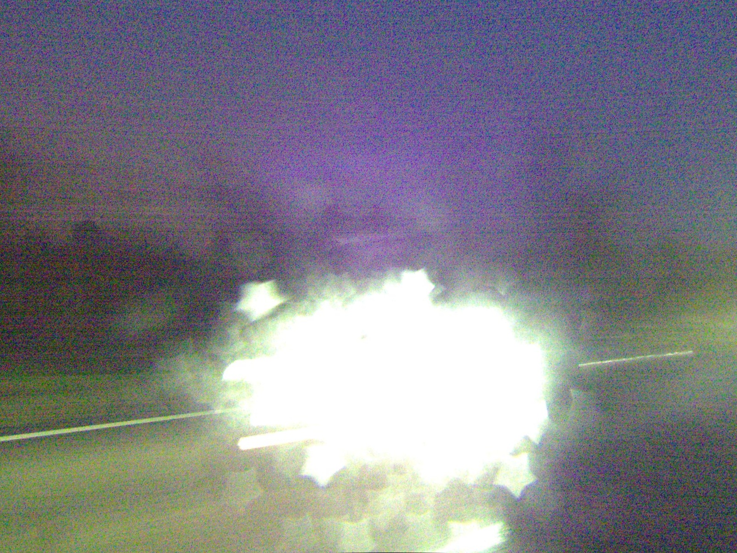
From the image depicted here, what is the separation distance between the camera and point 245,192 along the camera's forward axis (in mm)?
9476

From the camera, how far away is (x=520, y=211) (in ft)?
50.7

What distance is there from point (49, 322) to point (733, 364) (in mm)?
11485

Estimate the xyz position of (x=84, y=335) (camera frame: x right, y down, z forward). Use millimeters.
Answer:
(-4795, 953, 7948)

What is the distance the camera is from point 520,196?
614 inches

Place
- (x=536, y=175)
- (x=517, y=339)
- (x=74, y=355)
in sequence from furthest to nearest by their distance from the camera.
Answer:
(x=536, y=175)
(x=74, y=355)
(x=517, y=339)

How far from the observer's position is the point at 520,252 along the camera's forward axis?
14.2 m

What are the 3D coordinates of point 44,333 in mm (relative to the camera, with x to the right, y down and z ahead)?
(-5094, 866, 7443)

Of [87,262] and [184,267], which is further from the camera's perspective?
[184,267]

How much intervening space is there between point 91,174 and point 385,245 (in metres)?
5.93

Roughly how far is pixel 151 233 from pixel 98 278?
43.7 inches

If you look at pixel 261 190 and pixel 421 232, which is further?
pixel 421 232

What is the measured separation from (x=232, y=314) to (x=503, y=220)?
738 centimetres

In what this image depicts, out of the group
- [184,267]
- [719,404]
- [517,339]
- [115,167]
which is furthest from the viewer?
[184,267]

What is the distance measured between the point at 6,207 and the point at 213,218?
3306 millimetres

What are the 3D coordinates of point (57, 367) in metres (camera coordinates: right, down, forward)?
(-4.96, 1.40, 7.53)

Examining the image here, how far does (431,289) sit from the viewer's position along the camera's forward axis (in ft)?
38.1

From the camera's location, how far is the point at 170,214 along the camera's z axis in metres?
9.63

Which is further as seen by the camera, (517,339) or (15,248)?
(15,248)

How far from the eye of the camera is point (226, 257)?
377 inches

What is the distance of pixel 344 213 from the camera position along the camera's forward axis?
34.7 feet

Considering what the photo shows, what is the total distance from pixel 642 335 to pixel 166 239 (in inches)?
296

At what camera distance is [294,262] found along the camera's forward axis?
9261 millimetres
